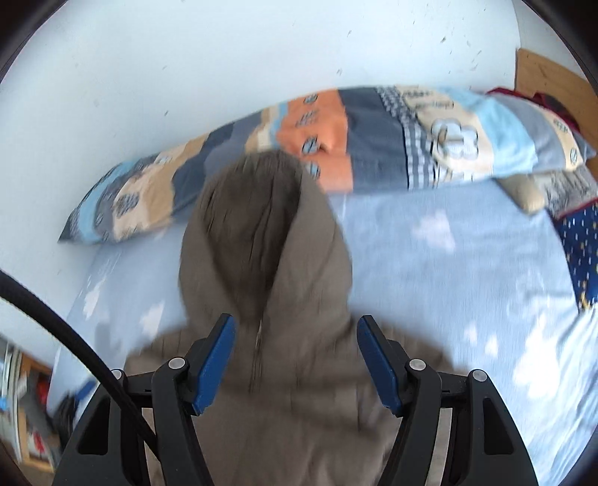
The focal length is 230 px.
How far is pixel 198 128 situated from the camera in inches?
32.10

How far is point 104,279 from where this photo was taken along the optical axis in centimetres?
57.6

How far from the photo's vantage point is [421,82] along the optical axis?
0.58 m

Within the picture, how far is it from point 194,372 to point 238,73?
3.051 feet

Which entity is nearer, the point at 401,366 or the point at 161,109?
the point at 401,366

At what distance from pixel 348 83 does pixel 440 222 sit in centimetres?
62.6

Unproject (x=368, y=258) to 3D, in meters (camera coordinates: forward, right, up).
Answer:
(0.387, 0.129, -0.006)

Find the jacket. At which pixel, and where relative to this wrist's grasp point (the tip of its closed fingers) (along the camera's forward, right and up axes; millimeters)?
(283,392), offset (118, -14, -132)

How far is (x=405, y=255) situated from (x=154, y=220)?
647mm

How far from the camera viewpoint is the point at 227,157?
19.85 inches

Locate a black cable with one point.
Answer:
(75, 336)

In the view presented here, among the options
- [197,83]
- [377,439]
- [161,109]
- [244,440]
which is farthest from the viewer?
[161,109]

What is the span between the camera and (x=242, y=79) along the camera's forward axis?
656 millimetres

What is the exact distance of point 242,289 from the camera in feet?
1.14

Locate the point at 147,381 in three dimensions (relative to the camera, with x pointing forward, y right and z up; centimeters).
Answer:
(6.5, -5.7, -4.8)

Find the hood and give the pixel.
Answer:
(258, 232)

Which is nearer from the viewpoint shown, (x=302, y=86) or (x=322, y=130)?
(x=322, y=130)

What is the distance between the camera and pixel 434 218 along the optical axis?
1.293 feet

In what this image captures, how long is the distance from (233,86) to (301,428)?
99.1 centimetres

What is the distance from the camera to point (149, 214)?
56.9 centimetres
